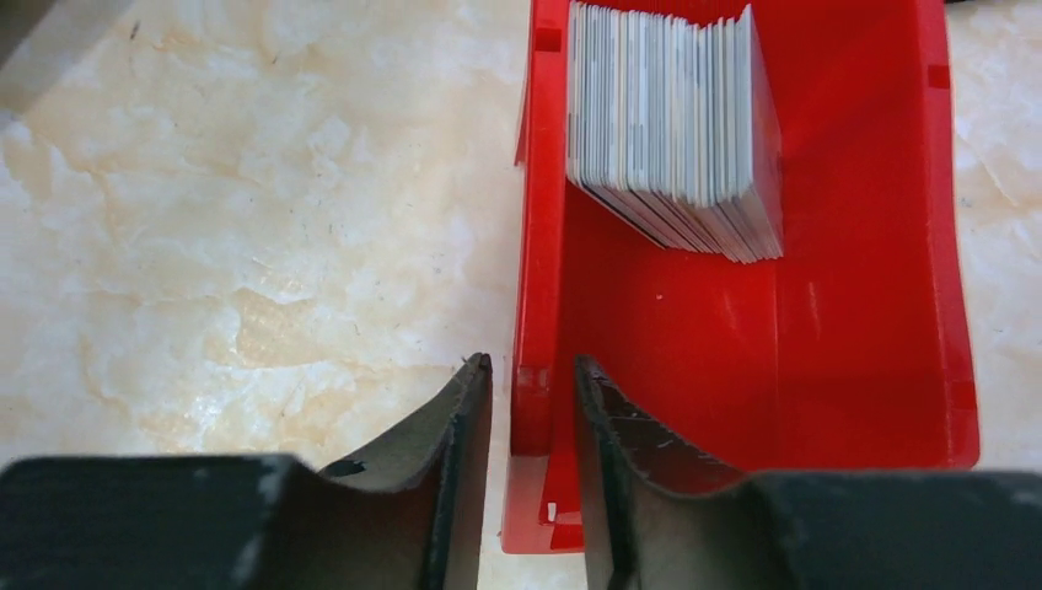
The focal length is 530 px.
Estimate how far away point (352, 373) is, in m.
0.201
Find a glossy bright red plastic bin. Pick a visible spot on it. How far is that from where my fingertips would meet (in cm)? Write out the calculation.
Where the fingertips would meet: pixel (529, 364), depth ≈ 14.9 cm
Glossy bright red plastic bin: pixel (794, 357), depth ≈ 19.9 cm
Forward = object depth − fingertip depth = 19.9 − 14.9 = 5.0 cm
Right of the fingertips ≈ 10.0 cm
Down from the fingertips ≈ 0.4 cm
Total distance = √(forward² + right² + down²) = √(5.0² + 10.0² + 0.4²) = 11.2 cm
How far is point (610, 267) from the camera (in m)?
0.209
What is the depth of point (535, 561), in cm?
19.7
